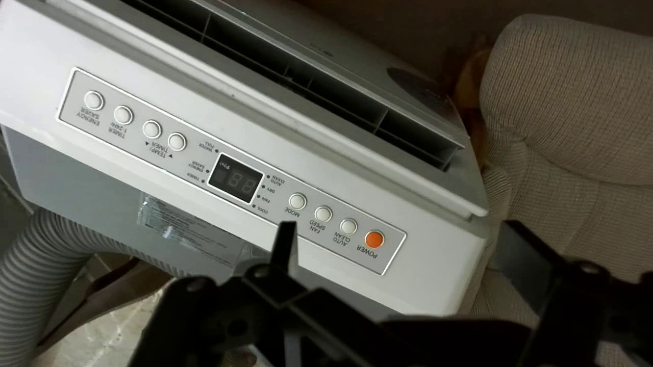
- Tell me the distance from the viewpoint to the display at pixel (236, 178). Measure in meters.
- 0.325 m
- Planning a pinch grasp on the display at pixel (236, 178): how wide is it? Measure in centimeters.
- 4.0 cm
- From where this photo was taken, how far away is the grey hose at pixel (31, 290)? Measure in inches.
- 27.4 in
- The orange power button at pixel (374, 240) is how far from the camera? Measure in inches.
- 13.3 in
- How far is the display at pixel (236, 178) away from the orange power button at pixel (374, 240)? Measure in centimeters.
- 13.3 cm
